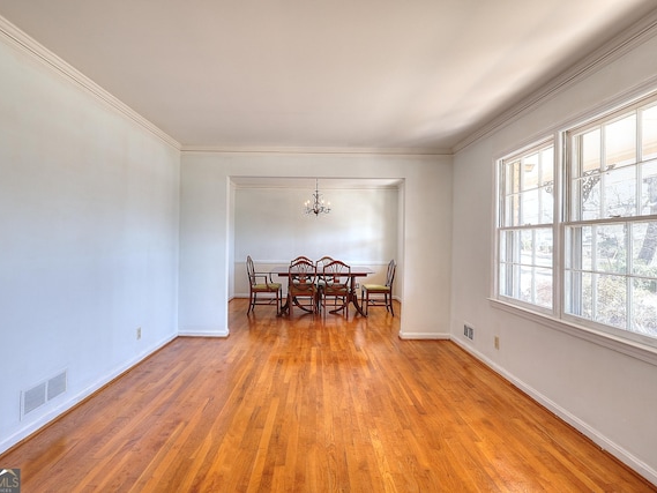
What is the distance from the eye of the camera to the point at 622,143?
1.96m

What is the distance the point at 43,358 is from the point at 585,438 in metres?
3.52

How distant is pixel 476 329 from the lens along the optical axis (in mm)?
3468

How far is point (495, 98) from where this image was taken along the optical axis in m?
2.66

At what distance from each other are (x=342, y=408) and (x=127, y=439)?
4.64ft

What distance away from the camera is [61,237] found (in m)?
2.10

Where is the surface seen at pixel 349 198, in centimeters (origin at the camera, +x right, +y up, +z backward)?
(45, 108, -692)

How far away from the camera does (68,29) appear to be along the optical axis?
5.75 feet

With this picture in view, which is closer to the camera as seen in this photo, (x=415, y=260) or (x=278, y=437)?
(x=278, y=437)

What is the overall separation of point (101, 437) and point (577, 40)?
3.76 meters

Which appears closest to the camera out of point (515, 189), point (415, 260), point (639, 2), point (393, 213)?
point (639, 2)

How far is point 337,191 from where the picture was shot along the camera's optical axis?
6.89 meters

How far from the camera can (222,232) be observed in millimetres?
3939

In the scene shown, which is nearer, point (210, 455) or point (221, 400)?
point (210, 455)

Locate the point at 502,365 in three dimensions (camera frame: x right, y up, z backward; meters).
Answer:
(1.62, -1.11, -2.96)

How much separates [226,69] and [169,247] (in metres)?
2.30

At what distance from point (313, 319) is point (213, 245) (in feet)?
6.81

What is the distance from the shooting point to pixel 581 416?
210 cm

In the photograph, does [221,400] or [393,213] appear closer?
[221,400]

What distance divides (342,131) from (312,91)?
2.98 feet

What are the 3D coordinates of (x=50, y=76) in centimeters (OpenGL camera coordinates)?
(-187, 114, -201)

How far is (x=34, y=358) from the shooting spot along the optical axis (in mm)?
1889

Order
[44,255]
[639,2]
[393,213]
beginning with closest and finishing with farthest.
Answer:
[639,2]
[44,255]
[393,213]
